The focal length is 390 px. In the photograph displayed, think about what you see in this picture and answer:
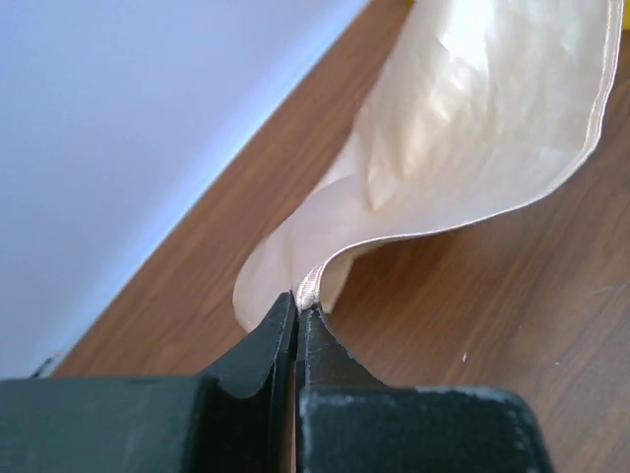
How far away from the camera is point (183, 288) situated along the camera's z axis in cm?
59.8

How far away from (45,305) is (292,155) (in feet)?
1.52

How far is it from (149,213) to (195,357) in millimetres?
259

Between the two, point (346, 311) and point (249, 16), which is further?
point (249, 16)

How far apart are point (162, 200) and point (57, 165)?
168 mm

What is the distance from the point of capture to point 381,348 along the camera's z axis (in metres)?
0.46

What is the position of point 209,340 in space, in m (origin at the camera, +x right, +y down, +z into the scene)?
(-0.160, 0.143, 0.545)

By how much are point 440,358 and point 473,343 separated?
0.133 ft

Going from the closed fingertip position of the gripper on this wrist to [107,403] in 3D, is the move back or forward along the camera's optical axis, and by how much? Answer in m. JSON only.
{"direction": "back", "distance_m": 0.116}

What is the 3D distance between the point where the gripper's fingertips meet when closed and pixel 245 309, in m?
0.41

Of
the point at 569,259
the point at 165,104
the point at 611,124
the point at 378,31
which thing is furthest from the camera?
the point at 378,31

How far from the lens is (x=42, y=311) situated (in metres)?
0.60

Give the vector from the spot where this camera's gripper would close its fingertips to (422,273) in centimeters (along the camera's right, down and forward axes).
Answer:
(13.4, 1.8, 32.9)

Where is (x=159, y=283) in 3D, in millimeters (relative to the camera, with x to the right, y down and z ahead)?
(-261, 70, 618)

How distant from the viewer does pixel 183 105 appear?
587 millimetres

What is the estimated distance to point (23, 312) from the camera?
0.58 metres

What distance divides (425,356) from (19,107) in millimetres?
558

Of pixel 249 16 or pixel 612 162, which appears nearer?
pixel 612 162

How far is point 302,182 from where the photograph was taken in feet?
1.96

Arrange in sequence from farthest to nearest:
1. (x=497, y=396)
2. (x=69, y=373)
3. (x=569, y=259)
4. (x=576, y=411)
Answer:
(x=69, y=373), (x=569, y=259), (x=576, y=411), (x=497, y=396)

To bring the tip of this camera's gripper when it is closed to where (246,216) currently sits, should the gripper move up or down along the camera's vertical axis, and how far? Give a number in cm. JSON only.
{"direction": "up", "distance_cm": 6.2}

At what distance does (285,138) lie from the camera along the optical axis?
2.129 ft

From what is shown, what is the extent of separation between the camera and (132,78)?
0.52m

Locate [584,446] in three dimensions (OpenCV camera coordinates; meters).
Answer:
(0.249, 0.196, 0.359)

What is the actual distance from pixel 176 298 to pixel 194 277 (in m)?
0.04

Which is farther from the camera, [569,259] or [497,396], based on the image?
[569,259]

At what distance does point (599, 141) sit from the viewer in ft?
1.53
